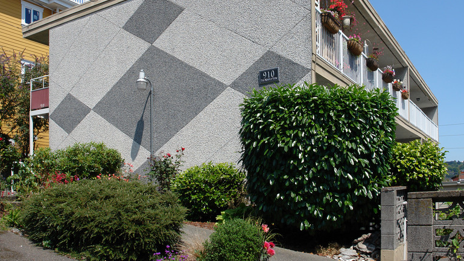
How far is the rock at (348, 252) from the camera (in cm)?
724.6
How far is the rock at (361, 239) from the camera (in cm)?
748.8
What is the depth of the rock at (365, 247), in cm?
726.8
